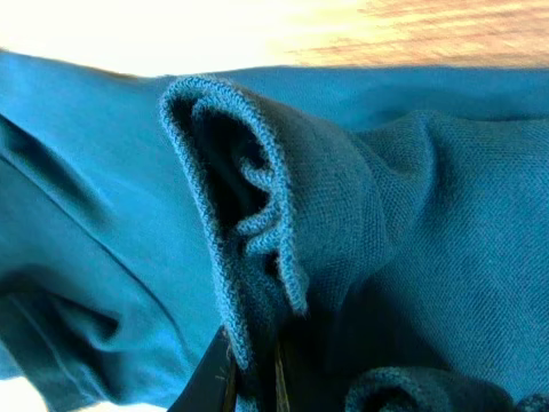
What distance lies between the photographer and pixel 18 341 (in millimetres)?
205

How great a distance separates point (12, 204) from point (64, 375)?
0.109 metres

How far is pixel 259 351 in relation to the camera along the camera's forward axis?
3.21 inches

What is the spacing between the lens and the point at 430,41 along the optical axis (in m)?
0.147

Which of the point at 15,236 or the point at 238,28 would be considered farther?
the point at 15,236

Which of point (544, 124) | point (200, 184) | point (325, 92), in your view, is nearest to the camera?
point (200, 184)

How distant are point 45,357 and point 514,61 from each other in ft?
0.884

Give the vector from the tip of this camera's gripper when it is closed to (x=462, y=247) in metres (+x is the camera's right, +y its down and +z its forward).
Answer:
(0.072, -0.019, 0.043)

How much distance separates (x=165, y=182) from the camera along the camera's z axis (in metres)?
0.177

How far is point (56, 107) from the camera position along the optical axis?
7.37 inches

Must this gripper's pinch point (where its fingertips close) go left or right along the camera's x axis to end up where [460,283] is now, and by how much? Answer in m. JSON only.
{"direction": "right", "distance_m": 0.073}

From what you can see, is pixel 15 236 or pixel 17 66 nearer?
pixel 17 66

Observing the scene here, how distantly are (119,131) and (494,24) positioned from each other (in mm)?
166

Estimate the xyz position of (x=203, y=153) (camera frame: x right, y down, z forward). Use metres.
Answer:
(-0.016, -0.011, 0.080)

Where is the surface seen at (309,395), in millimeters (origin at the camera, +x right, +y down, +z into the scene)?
(6, 30, 59)

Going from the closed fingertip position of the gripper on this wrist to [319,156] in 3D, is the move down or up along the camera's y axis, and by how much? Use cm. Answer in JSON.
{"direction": "up", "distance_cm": 4.6}

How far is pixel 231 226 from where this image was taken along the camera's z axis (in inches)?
3.24

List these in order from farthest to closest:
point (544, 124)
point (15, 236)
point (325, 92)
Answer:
point (15, 236) → point (325, 92) → point (544, 124)

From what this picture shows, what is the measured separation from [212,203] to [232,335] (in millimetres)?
28

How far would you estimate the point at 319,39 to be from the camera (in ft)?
0.525

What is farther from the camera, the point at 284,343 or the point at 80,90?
the point at 80,90

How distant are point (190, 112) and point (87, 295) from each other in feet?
0.613

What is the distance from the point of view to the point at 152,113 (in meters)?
0.175

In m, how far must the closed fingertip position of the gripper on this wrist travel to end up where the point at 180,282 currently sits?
0.107

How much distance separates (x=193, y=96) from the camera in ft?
0.247

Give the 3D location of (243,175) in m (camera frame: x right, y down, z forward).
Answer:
(-0.007, -0.007, 0.084)

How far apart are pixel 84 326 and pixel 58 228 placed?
0.200 feet
